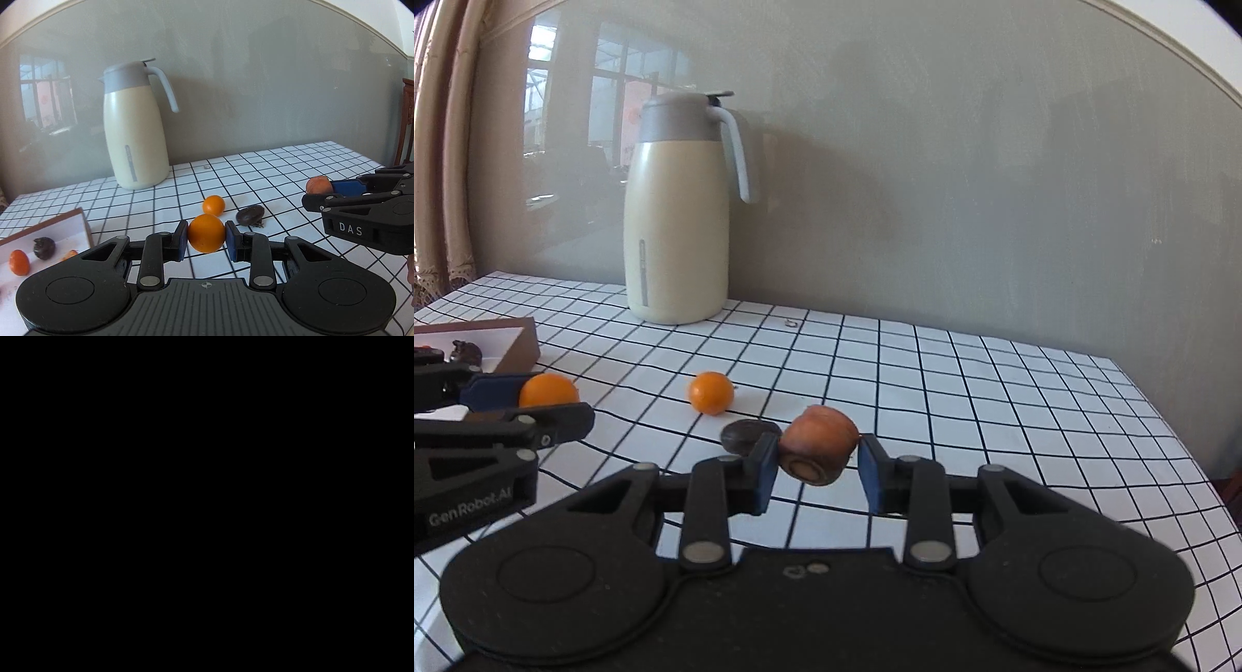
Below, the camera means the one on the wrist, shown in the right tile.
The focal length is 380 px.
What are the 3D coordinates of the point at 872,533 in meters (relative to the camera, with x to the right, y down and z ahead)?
(0.033, 0.114, 0.220)

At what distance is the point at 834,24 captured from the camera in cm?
36.9

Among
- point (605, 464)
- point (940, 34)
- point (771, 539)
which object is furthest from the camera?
point (940, 34)

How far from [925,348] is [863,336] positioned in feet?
0.255

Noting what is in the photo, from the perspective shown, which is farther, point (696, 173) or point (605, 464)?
point (696, 173)

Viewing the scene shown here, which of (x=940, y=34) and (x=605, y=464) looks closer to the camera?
(x=605, y=464)

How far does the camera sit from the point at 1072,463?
28.1 cm

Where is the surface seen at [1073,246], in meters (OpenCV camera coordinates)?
(0.358, -0.147, 0.442)

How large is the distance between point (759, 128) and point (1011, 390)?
45.0cm

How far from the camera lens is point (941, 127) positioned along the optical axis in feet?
1.353

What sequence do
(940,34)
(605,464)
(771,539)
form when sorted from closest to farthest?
(771,539) < (605,464) < (940,34)

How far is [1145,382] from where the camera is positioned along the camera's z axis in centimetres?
49.5

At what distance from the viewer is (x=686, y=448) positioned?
27.0 cm

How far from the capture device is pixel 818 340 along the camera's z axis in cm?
44.6

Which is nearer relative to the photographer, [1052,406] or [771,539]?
[771,539]

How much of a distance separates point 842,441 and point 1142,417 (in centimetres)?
44.7

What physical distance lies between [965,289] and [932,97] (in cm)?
26.3

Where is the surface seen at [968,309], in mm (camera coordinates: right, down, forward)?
(209, -58, 509)

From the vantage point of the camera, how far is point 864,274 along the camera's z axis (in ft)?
1.682

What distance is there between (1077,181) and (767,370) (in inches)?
18.84

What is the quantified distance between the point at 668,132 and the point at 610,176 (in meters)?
0.226

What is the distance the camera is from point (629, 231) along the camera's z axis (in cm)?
39.9

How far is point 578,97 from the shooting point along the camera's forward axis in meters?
0.443
